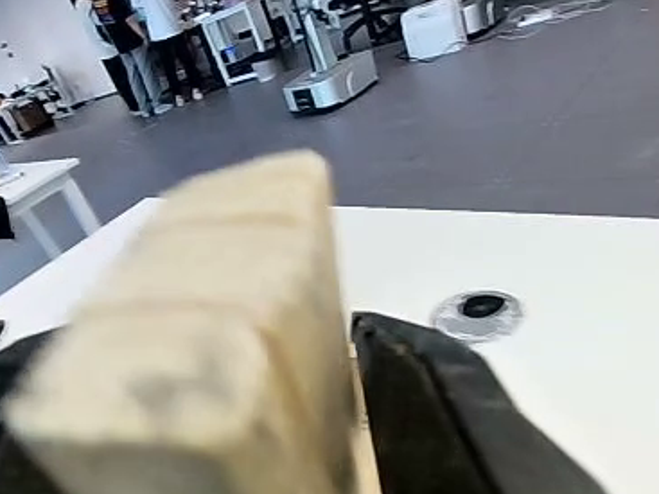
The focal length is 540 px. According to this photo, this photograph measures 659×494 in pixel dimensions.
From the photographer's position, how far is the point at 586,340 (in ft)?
1.08

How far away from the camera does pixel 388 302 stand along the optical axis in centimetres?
41.7

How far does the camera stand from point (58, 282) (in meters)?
0.73

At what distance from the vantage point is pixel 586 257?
386mm

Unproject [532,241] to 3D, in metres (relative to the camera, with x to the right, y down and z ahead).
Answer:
(0.143, -0.003, 0.421)

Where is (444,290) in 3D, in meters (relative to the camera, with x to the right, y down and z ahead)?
(0.081, 0.032, 0.408)

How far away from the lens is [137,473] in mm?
59

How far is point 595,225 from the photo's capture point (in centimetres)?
41.1

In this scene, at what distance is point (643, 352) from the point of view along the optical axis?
311mm

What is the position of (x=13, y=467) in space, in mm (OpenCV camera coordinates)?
(-36, 26, 58)

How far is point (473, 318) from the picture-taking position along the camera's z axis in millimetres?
374

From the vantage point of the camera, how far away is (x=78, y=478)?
6.1 centimetres
